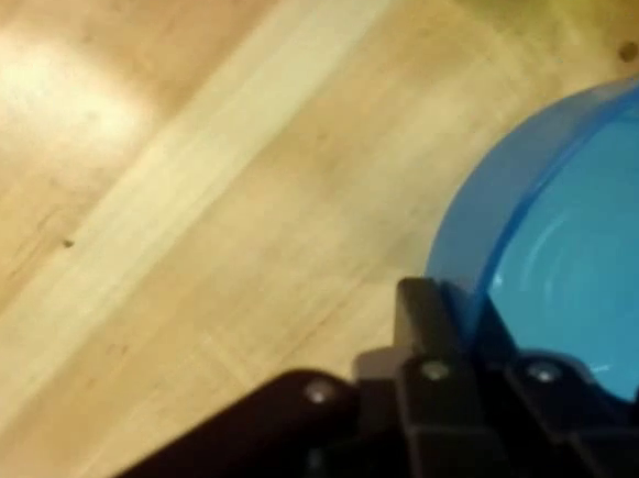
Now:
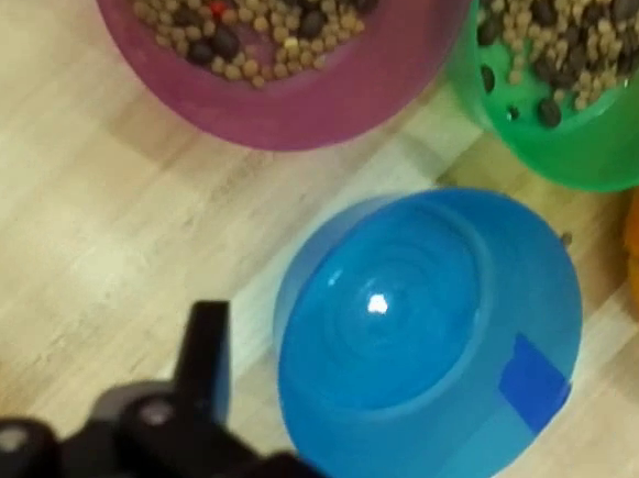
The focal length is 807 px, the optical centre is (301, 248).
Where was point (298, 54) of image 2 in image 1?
out of view
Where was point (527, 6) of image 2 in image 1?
out of view
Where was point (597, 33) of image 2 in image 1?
out of view
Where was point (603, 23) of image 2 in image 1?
out of view
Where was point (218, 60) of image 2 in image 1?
out of view
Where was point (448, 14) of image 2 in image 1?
out of view
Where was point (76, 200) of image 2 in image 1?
out of view
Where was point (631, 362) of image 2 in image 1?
out of view
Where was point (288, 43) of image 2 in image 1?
out of view
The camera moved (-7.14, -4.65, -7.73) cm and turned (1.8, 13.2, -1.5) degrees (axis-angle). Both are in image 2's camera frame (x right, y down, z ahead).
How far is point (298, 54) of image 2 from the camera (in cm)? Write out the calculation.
In image 1: out of view, so can't triangulate
Depth by eye ≈ 28.4 cm
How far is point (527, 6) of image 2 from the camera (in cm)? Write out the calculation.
In image 1: out of view, so can't triangulate
Depth by eye ≈ 29.7 cm
